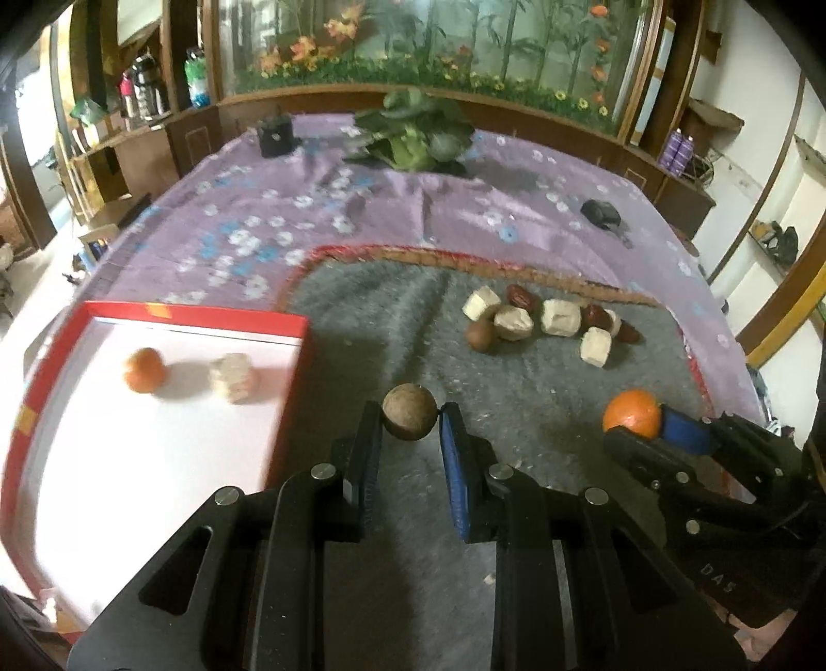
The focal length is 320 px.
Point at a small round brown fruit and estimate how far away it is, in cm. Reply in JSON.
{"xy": [408, 406], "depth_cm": 11.0}
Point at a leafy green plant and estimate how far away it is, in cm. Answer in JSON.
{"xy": [419, 131], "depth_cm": 33.8}
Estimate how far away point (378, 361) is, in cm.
20.5
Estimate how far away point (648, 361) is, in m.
0.229
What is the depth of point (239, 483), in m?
0.141
